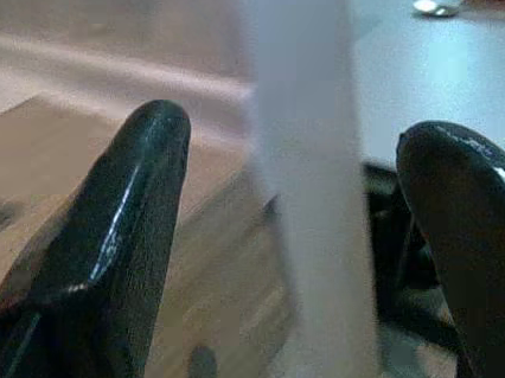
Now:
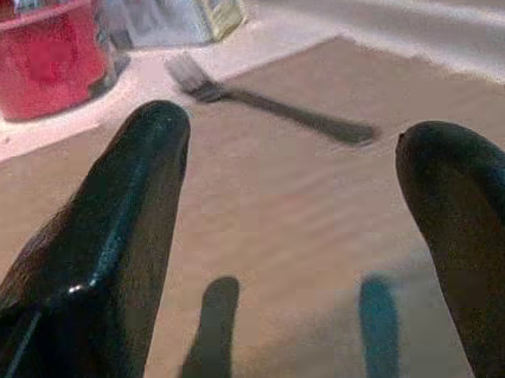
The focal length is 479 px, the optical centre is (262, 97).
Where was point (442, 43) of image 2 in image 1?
[121, 98]
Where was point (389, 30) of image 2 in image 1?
[82, 87]
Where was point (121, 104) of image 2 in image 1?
out of view
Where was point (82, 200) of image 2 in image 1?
on the gripper
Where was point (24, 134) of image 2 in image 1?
out of view
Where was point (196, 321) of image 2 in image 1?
out of view
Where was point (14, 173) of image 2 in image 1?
out of view
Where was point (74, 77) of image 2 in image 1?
out of view
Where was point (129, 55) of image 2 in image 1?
out of view
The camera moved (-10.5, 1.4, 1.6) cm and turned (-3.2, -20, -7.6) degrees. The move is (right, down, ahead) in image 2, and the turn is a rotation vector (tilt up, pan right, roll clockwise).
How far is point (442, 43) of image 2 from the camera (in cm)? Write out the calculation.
Same point in image 1: (121, 98)
Lens distortion: small
Corrected for the turn = (121, 98) rotated by (3.2, 20, 7.6) degrees = (294, 64)
Shift in x = 294 - 442 = -148 px
Pixels from centre = 294 - 262 = 32 px
Depth = (focal length · move right - pixels from centre · move ahead) / shift = (479 · (-10.5) - 32 · 1.6) / (-148) = (-5029.5 - 51.2) / (-148) = -5080.7 / (-148) = 34.3 cm
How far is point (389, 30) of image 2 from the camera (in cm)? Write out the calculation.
Same point in image 1: (82, 87)
Lens distortion: small
Corrected for the turn = (82, 87) rotated by (3.2, 20, 7.6) degrees = (261, 50)
Shift in x = 261 - 389 = -128 px
Pixels from centre = 261 - 262 = -1 px
Depth = (focal length · move right - pixels from centre · move ahead) / shift = (479 · (-10.5) - (-1) · 1.6) / (-128) = (-5029.5 - (-1.6)) / (-128) = -5027.9 / (-128) = 39.3 cm
